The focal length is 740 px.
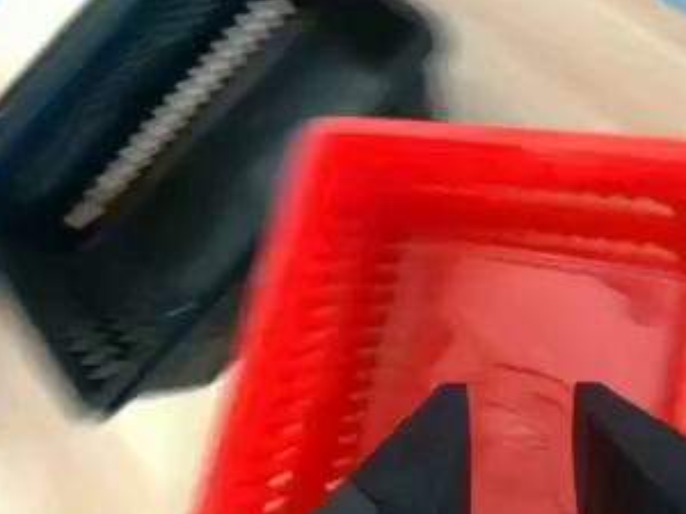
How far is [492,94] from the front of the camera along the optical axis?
264 mm

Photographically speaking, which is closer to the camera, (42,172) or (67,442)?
(42,172)

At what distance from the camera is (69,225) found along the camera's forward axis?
0.286 metres

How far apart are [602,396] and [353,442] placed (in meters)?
0.115

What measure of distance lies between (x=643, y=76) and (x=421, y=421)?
19.8 cm

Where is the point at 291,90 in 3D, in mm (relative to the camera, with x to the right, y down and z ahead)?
(-18, -62, 287)

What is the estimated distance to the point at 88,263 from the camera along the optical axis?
283 millimetres

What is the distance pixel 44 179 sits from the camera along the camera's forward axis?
0.911ft

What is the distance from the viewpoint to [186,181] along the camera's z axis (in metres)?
0.289

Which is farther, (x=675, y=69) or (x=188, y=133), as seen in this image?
(x=188, y=133)

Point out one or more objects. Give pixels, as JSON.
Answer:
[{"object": "red basket", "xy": [495, 343]}]

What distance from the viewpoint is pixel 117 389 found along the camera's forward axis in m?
0.232

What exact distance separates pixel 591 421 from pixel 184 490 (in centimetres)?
38.0

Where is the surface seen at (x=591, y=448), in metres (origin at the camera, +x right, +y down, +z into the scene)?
(0.032, 0.025, 0.092)

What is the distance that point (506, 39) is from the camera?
0.269 metres

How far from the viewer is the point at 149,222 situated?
28.7 cm

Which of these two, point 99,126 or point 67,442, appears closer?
point 99,126
